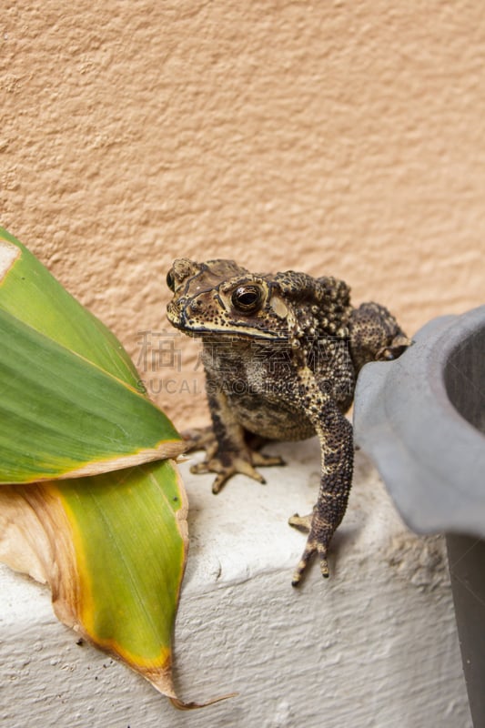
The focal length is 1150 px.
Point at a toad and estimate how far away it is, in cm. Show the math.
Location: (281, 373)
Endpoints: (232, 261), (328, 575)
Span in the image = sqrt((328 - 232)^2 + (575 - 261)^2) = 328 px
Physical span ≈ 6.3 cm
Distance = focal length * physical span / span in the image = 1150 * 6.3 / 328 = 22.1 cm
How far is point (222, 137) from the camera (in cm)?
25.5
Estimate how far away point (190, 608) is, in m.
0.207
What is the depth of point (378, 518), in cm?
22.6
